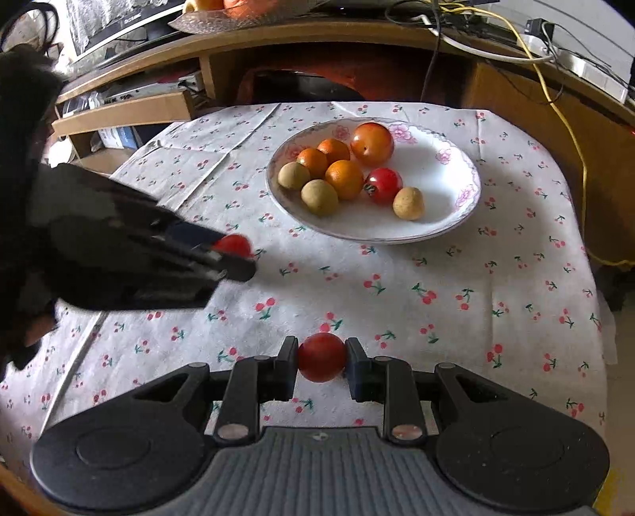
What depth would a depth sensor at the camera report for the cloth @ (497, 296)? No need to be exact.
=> About 18 centimeters from the camera.
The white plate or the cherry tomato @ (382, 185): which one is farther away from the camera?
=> The white plate is more distant.
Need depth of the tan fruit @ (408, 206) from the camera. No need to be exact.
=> 20 centimeters from the camera.
